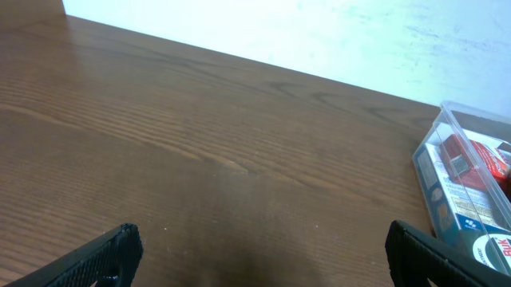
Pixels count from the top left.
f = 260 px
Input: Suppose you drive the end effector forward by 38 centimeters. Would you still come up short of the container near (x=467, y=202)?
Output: no
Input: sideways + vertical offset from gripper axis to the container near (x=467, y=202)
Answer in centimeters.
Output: It's 25.0 centimeters right and 12.4 centimeters down in the gripper's frame.
